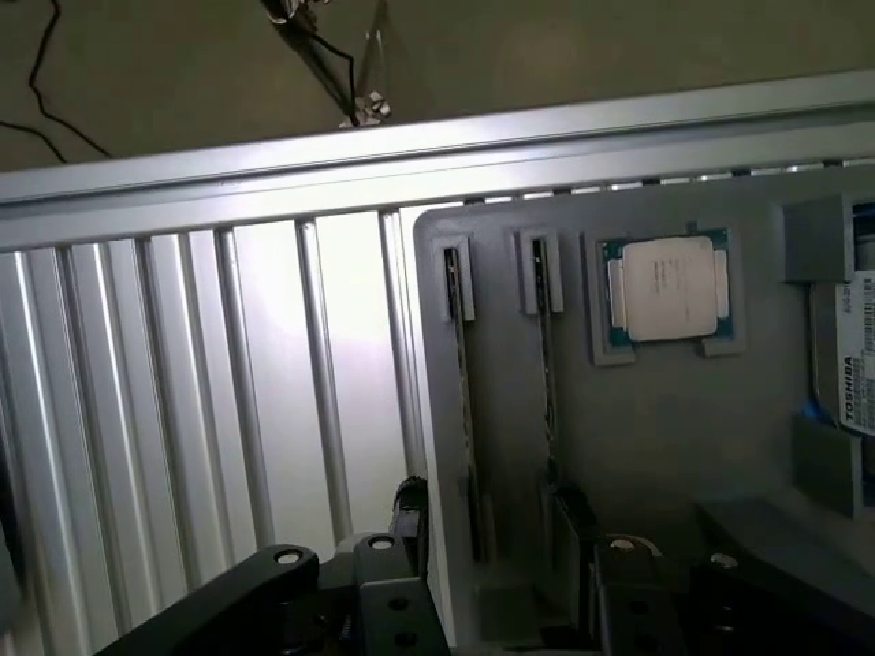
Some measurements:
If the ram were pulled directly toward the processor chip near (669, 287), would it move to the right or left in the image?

right

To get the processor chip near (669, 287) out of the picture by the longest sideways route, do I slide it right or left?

left

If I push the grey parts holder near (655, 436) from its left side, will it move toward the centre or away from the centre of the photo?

away from the centre

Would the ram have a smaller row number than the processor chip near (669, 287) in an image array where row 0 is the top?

no

